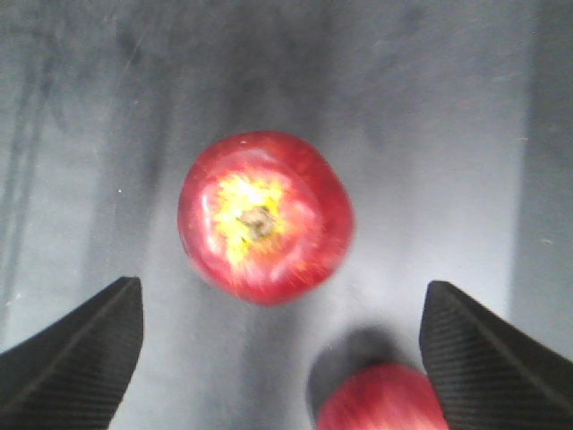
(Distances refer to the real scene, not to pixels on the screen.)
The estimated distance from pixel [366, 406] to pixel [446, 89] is 6.2 inches.
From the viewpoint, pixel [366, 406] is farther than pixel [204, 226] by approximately 1.1 inches.
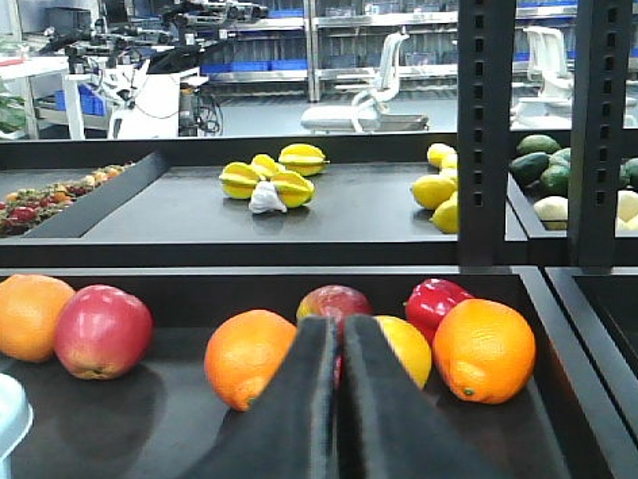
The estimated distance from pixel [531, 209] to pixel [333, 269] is 12.9 inches.
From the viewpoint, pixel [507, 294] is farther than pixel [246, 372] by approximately 5.7 inches.
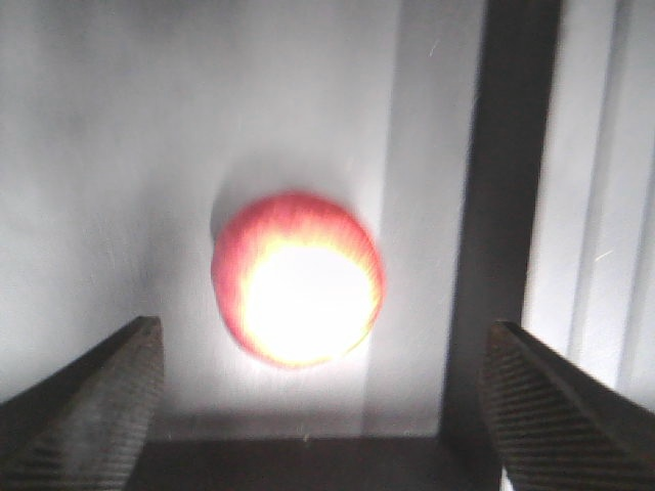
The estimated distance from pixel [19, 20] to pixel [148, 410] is 8.0 inches.
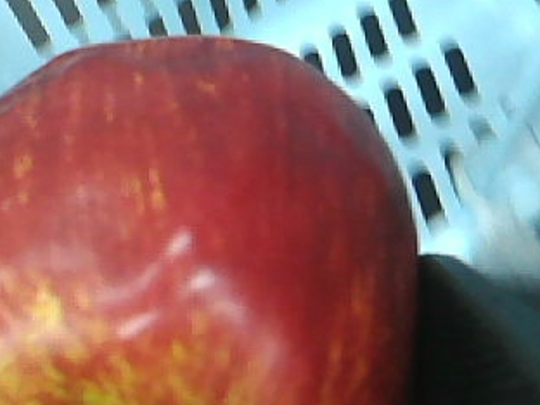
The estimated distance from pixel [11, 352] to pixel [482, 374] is 2.0 inches.
